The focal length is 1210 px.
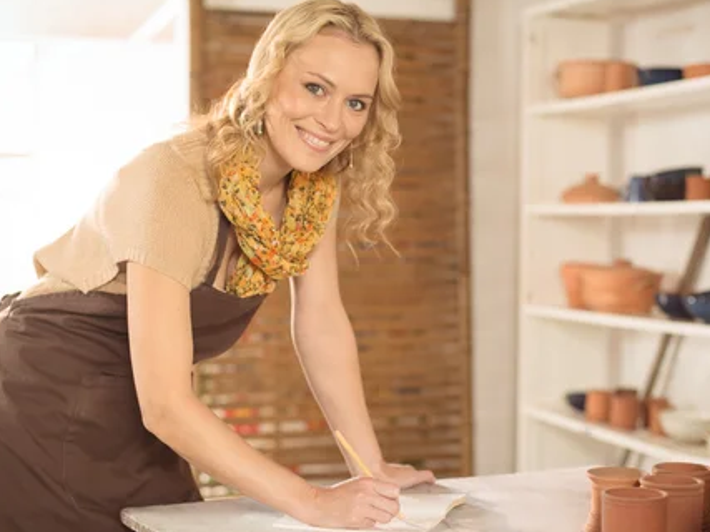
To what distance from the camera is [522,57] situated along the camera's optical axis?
4833 millimetres

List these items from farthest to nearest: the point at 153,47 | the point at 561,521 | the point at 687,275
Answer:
the point at 153,47 → the point at 687,275 → the point at 561,521

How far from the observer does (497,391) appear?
5200 millimetres

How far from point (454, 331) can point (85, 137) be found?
2.70m

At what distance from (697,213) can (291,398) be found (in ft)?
5.61

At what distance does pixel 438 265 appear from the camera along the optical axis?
5.06 metres

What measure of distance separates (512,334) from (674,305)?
1199 mm

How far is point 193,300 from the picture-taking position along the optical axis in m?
2.10

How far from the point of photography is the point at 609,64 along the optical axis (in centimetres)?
444

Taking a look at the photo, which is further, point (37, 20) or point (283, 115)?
point (37, 20)

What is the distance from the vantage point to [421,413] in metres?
4.99

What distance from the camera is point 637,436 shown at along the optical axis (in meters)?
4.23

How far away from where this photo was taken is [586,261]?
15.9 ft

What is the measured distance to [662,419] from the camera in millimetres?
4160

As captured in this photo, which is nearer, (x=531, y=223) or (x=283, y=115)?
(x=283, y=115)

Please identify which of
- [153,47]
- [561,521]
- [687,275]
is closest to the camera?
[561,521]

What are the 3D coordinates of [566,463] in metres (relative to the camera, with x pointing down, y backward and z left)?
(0.79, -4.84, -0.85)

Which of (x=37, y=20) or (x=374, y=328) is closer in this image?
(x=374, y=328)

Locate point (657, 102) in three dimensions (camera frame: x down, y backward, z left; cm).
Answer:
(-60, -443, -111)

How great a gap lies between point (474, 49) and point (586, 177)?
33.5 inches

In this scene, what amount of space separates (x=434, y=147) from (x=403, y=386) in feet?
3.27

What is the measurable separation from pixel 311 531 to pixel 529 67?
3.23 m

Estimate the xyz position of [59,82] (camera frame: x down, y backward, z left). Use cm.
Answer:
(-99, -656, 159)
